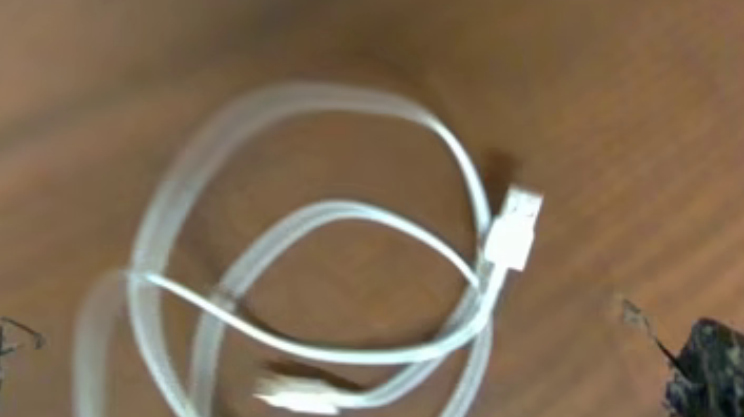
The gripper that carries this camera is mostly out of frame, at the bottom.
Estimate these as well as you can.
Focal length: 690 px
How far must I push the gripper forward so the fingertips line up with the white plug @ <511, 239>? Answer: roughly 5.3 in
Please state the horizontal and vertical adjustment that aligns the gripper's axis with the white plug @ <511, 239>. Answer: 2.7 in to the right / 2.2 in down
